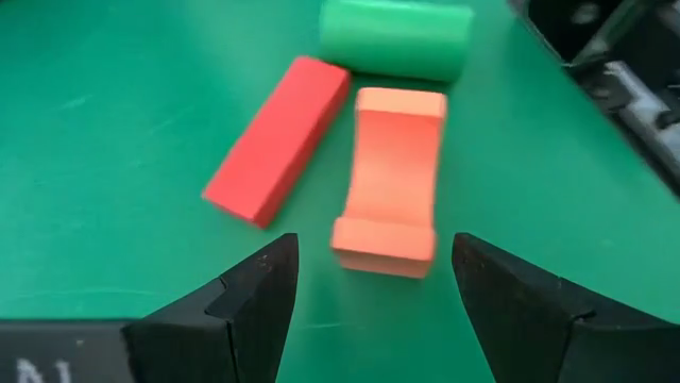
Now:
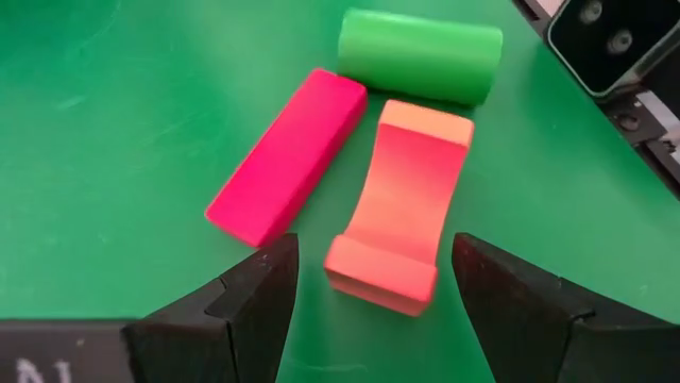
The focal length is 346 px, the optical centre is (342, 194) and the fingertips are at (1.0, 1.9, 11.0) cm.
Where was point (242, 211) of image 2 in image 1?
[237, 190]
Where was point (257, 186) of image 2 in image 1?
[249, 167]
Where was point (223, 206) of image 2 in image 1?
[219, 187]
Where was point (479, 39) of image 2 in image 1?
[451, 19]
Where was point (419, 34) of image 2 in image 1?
[395, 18]
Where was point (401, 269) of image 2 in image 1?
[401, 237]
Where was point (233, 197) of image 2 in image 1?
[227, 178]
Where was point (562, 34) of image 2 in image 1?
[535, 7]
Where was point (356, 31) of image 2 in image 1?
[336, 19]
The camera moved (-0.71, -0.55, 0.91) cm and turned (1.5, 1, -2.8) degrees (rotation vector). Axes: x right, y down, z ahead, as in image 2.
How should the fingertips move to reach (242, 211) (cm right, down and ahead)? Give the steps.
In image 1: (237, 190)
Lens distortion: small
Without the rotation = (237, 190) rotated by (-1.5, -1, 2.8) degrees = (230, 194)
Disparity in y = 194 − 211 = -17 px
Pixels from centre = 194 − 194 = 0 px
Depth = (focal length × move down − pixels from centre × move ahead) / disparity = (346 × (-0.55) − 0 × 0.91) / (-17) = (-190.3 − 0) / (-17) = -190.3 / (-17) = 11.2 cm
Right of the camera = (x − centre x) × depth / focal length = (242 − 342) × 11.2 / 346 = -3.2 cm
Down from the camera = (y − centre y) × depth / focal length = (211 − 194) × 11.2 / 346 = 0.6 cm
From the fingertips = (right, down, depth) − fingertips = (-3.2, 0.6, 11.2) − (1.0, 1.9, 11.0) = (-4.2, -1.3, 0.2) cm
Between the fingers? maybe
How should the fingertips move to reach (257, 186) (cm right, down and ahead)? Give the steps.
In image 1: (249, 167)
Lens distortion: small
Without the rotation = (249, 167) rotated by (-1.5, -1, 2.8) degrees = (244, 171)
Disparity in y = 171 − 186 = -15 px
Pixels from centre = 171 − 194 = -23 px
Depth = (focal length × move down − pixels from centre × move ahead) / disparity = (346 × (-0.55) − (-23) × 0.91) / (-15) = (-190.3 − (-20.93)) / (-15) = -169.37 / (-15) = 11.3 cm
Right of the camera = (x − centre x) × depth / focal length = (257 − 342) × 11.3 / 346 = -2.8 cm
Down from the camera = (y − centre y) × depth / focal length = (186 − 194) × 11.3 / 346 = -0.3 cm
From the fingertips = (right, down, depth) − fingertips = (-2.8, -0.3, 11.3) − (1.0, 1.9, 11.0) = (-3.8, -2.2, 0.3) cm
Between the fingers? no
